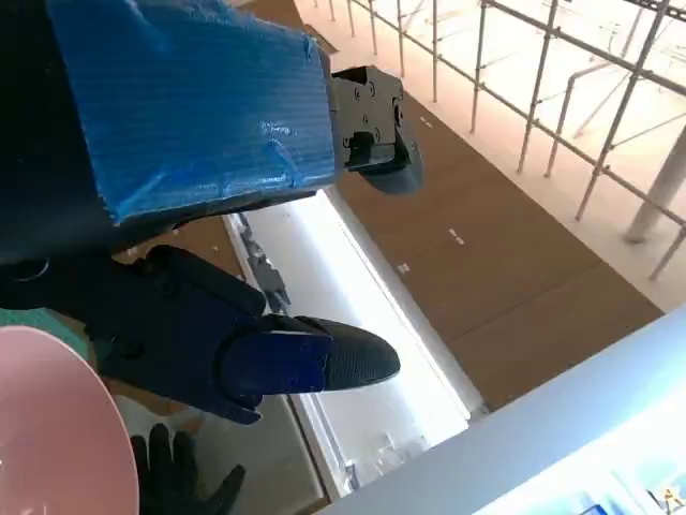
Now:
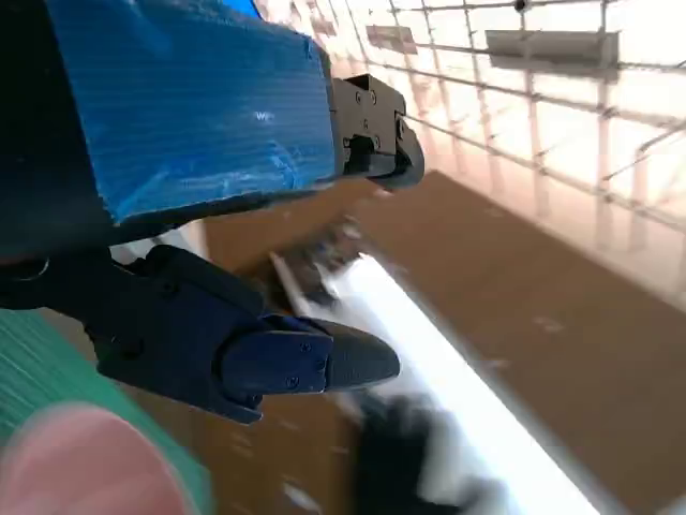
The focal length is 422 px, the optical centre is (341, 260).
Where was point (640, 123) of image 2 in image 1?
[579, 48]
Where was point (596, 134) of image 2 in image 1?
[539, 54]
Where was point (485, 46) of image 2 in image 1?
out of view
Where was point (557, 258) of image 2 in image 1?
[479, 175]
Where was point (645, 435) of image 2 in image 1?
[521, 337]
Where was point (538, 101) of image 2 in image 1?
[490, 7]
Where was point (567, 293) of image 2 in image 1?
[482, 209]
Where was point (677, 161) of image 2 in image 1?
[603, 94]
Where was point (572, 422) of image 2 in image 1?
[465, 324]
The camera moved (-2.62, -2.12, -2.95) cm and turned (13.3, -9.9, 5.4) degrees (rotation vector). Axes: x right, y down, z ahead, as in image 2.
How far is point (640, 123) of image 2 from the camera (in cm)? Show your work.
Match in image 1: (579, 48)
Lens distortion: small
Without the rotation = (579, 48) rotated by (-13.3, 9.9, -5.4) degrees = (639, 119)
Disparity in y = 119 - 123 = -4 px, too small to triangulate
Depth ≈ 252.2 cm
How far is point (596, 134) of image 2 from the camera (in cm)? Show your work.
Match in image 1: (539, 54)
Lens distortion: small
Without the rotation = (539, 54) rotated by (-13.3, 9.9, -5.4) degrees = (597, 131)
Disparity in y = 131 - 134 = -3 px, too small to triangulate
Depth ≈ 280.1 cm
